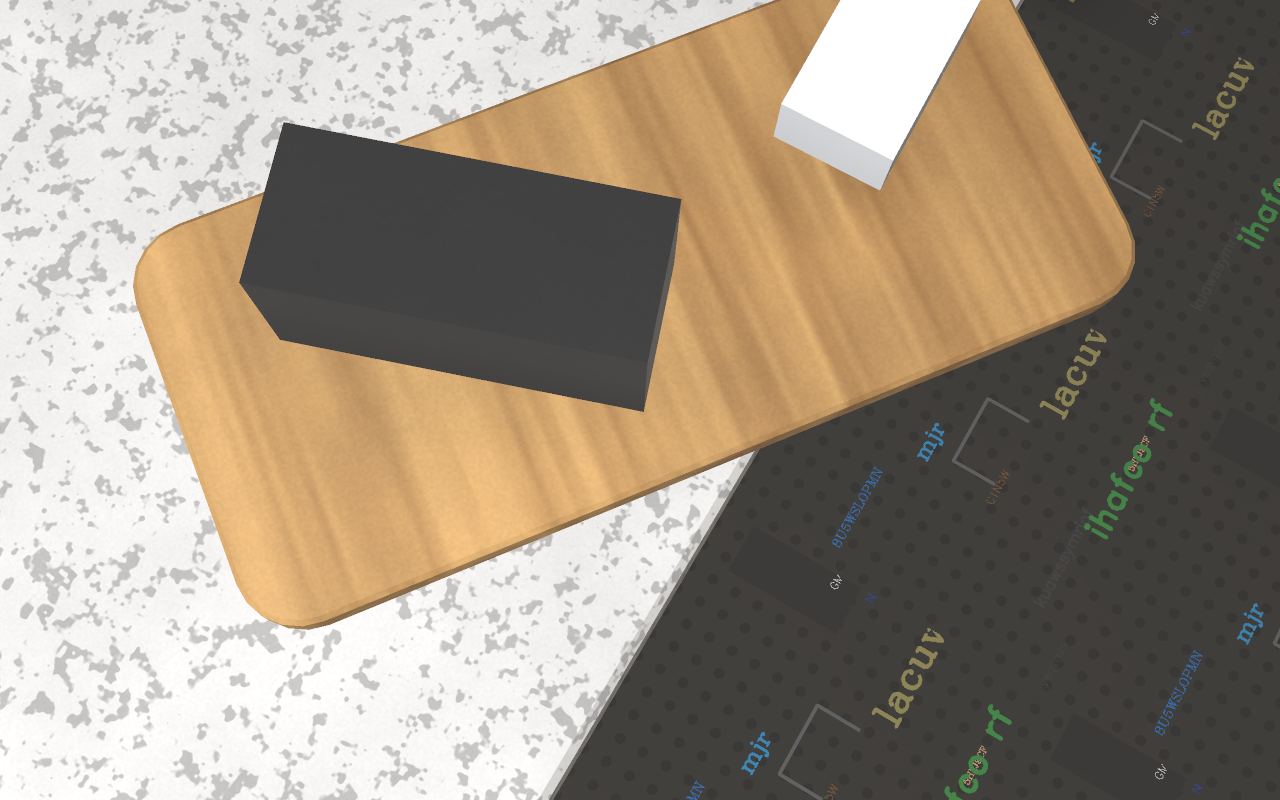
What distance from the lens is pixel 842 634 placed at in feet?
3.768

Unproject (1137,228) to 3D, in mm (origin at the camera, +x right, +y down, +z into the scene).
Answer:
(385, -133, 1230)

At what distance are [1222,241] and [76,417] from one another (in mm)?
1039

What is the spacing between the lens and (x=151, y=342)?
0.304 metres

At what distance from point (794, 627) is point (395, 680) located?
2.652 feet

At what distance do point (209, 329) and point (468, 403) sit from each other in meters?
0.052

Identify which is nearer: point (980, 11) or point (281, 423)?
point (281, 423)

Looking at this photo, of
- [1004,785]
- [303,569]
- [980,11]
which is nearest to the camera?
[303,569]

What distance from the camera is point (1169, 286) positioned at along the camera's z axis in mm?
1219

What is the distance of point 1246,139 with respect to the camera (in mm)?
1250

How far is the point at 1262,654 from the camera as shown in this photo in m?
1.150

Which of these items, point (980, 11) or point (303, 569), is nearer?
point (303, 569)

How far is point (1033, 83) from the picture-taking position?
1.048 ft

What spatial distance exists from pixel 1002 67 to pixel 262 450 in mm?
165

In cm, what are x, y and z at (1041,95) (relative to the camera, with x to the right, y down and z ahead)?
(8.1, -6.1, 31.9)

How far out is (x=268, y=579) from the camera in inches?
11.50

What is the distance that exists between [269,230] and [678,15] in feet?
0.555

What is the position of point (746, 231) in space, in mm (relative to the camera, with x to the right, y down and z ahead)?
(21, -33, 310)

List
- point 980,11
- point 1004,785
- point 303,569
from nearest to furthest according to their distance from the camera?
point 303,569, point 980,11, point 1004,785

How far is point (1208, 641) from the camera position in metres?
1.152

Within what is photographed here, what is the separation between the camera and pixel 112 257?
15.32 inches
